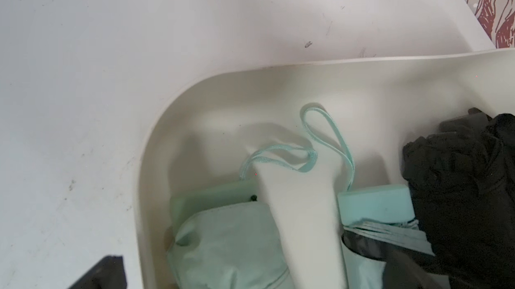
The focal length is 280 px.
Tell me the gap between the fingertips and the black folded umbrella located at [485, 176]. Reply in plain English.
Roughly 21.8 cm.
